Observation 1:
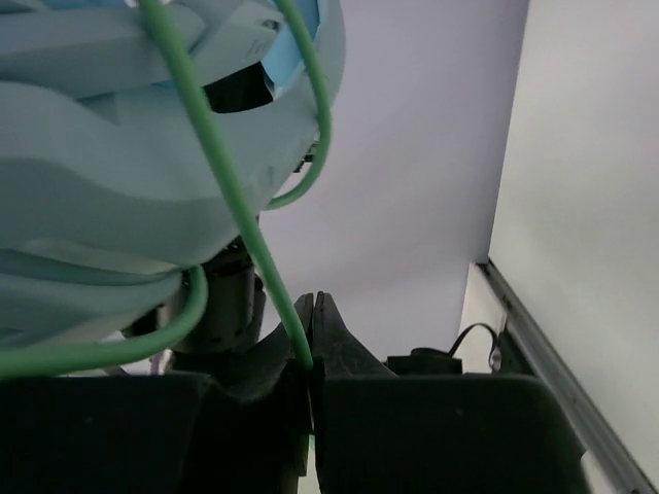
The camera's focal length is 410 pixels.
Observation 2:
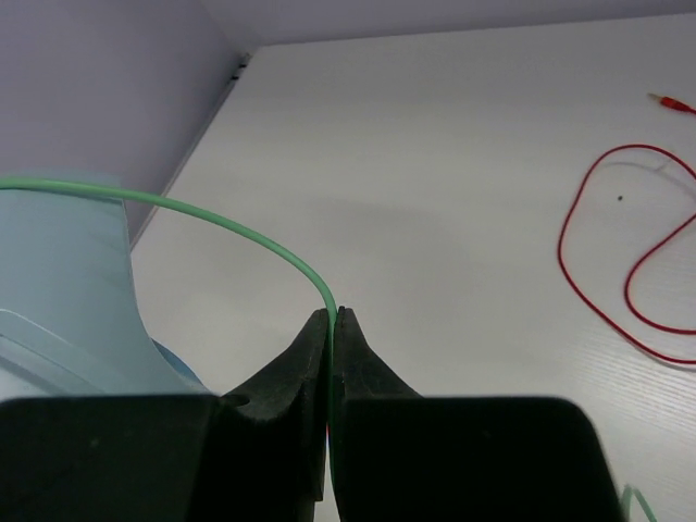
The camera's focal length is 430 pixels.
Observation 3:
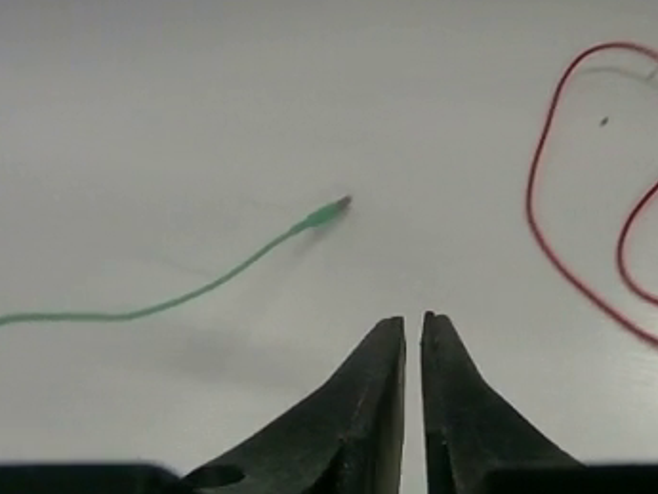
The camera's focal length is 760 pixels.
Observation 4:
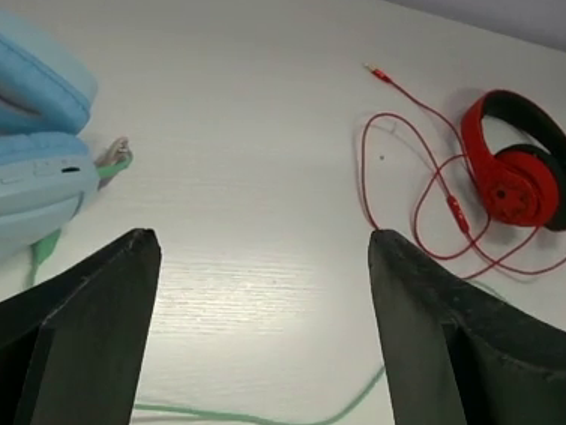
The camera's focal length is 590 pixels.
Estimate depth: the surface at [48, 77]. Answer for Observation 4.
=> 0.384 metres
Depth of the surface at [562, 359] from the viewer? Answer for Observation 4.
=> 0.067 metres
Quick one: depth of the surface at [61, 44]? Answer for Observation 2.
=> 0.593 metres
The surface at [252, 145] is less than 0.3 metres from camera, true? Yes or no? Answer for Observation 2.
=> no
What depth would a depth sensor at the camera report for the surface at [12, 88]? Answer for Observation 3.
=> 0.632 metres
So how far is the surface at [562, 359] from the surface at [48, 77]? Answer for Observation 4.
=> 0.383 metres
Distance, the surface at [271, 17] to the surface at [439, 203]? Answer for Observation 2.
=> 0.462 metres
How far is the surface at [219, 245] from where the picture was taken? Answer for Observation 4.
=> 0.496 metres
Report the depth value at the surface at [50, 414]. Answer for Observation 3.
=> 0.505 metres
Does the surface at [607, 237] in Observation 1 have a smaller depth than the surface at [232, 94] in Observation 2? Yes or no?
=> yes
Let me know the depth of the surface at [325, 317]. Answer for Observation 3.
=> 0.461 metres
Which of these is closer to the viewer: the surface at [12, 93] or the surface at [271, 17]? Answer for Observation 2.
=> the surface at [12, 93]
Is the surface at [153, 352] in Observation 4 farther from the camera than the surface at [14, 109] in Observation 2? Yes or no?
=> no
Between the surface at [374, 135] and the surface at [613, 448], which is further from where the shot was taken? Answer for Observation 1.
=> the surface at [374, 135]
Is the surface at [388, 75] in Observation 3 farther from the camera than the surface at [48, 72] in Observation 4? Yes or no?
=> yes
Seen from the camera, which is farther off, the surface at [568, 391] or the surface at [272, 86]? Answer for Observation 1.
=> the surface at [568, 391]
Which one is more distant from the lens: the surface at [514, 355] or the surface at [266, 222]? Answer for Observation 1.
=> the surface at [266, 222]
